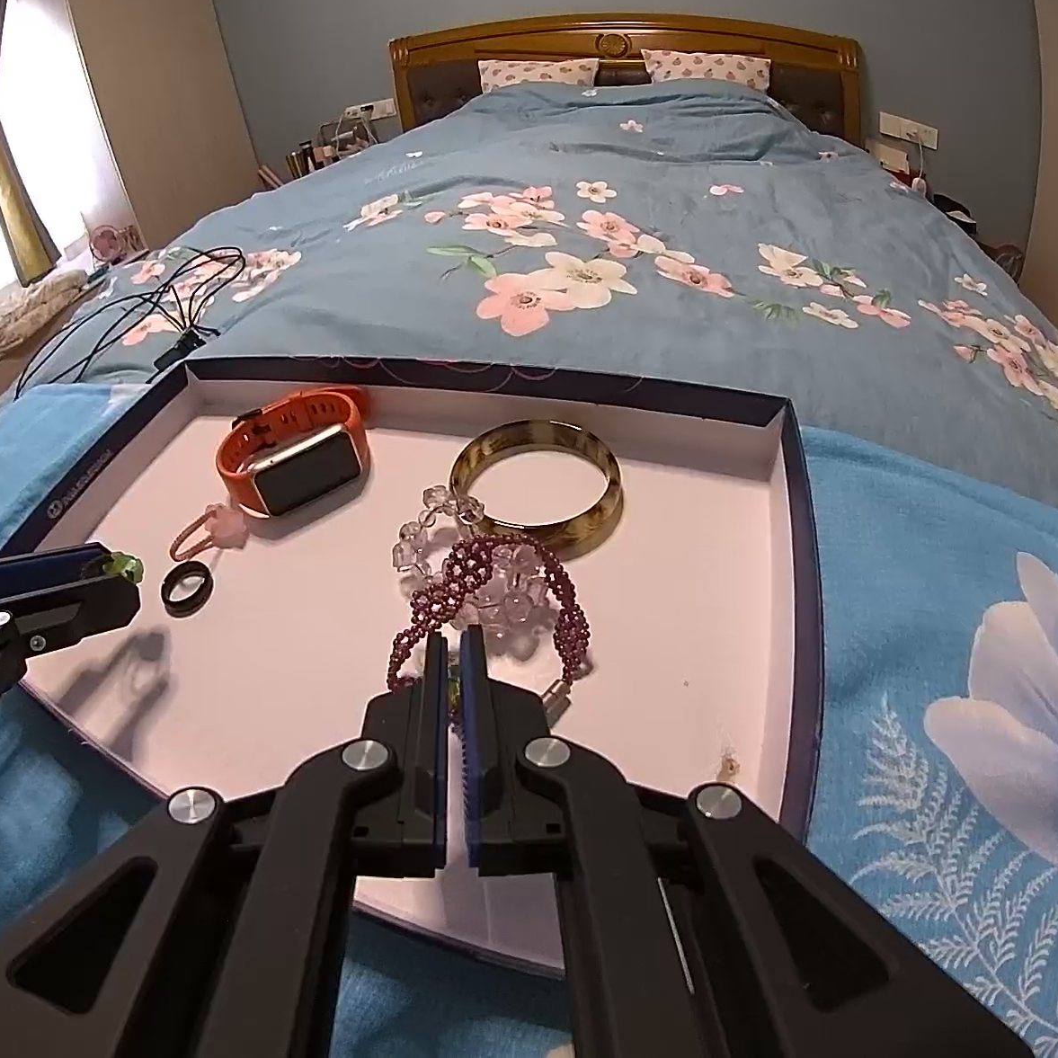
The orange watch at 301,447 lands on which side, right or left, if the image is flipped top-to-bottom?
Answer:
Left.
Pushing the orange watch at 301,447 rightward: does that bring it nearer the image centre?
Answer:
Yes.
